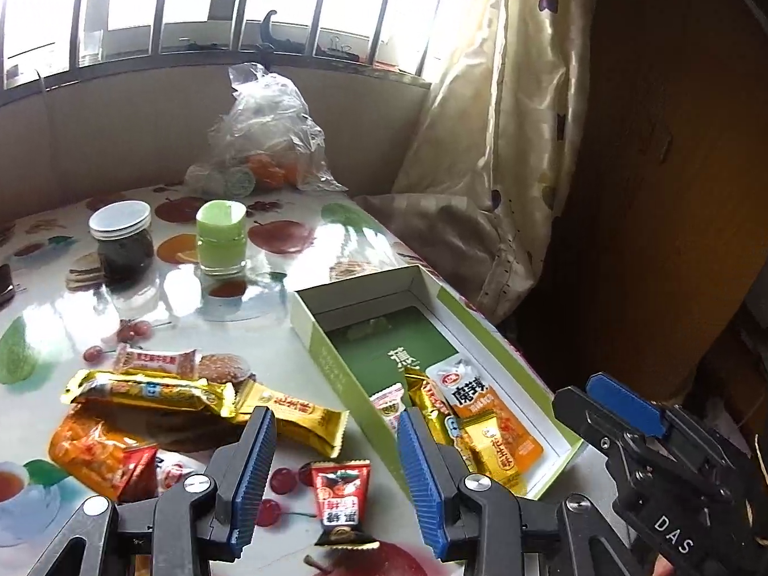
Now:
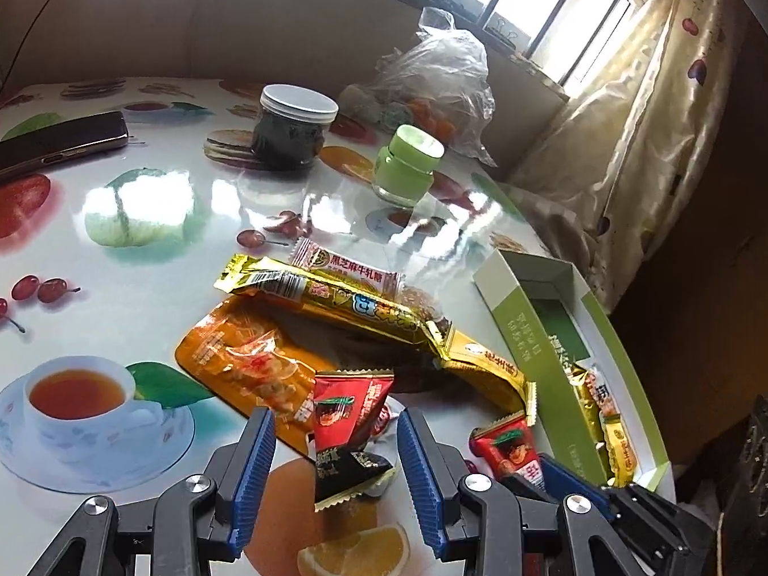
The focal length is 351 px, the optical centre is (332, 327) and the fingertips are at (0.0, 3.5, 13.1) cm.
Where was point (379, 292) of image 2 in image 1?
[173, 373]
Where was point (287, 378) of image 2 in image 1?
[106, 456]
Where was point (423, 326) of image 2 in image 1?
[203, 394]
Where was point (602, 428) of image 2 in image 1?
[451, 435]
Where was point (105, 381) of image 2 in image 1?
[13, 476]
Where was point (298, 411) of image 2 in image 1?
[114, 478]
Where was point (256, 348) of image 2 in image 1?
[89, 438]
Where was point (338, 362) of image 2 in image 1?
[147, 436]
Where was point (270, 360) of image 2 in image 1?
[95, 446]
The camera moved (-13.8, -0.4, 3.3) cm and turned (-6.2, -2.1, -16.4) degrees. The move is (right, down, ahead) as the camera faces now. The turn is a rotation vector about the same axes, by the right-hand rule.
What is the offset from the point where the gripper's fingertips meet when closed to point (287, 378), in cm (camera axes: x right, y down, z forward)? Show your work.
In image 1: (106, 456)
Lens distortion: too large to triangulate
Depth by eye ≈ 16.5 cm
Right of the camera = (x - centre x) × depth / focal length = (287 - 332) × 16.5 / 351 = -2.1 cm
Down from the camera = (y - centre y) × depth / focal length = (378 - 327) × 16.5 / 351 = 2.4 cm
Offset = (right, down, depth) - fingertips = (-2.1, 2.4, 16.5) - (0.0, 3.5, 13.1) = (-2.1, -1.1, 3.4) cm
Would closing now pinch that exact spot? no
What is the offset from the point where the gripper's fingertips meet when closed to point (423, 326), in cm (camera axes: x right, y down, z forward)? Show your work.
In image 1: (203, 394)
Lens distortion: small
Corrected for the turn = (203, 394) rotated by (6.2, 2.1, 16.4) degrees = (210, 319)
Disparity in x = 210 - 423 = -213 px
Pixels from centre = 210 - 332 = -122 px
Depth = (focal length × move right - pixels from centre × move ahead) / disparity = (351 × (-13.8) - (-122) × 3.3) / (-213) = (-4843.8 - (-402.6)) / (-213) = -4441.2 / (-213) = 20.9 cm
Right of the camera = (x - centre x) × depth / focal length = (423 - 332) × 20.9 / 351 = 5.4 cm
Down from the camera = (y - centre y) × depth / focal length = (326 - 327) × 20.9 / 351 = -0.1 cm
Offset = (right, down, depth) - fingertips = (5.4, -0.1, 20.9) - (0.0, 3.5, 13.1) = (5.4, -3.6, 7.8) cm
Would closing now pinch that exact spot? no
